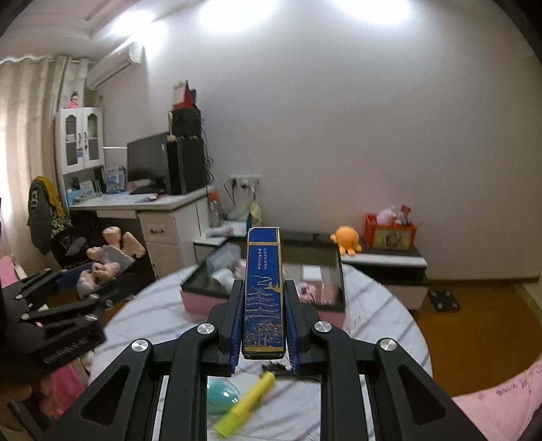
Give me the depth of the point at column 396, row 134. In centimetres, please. 118 centimetres.
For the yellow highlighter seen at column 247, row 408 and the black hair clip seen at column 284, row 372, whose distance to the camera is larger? The black hair clip.
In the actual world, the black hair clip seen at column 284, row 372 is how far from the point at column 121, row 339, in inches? 11 inches.
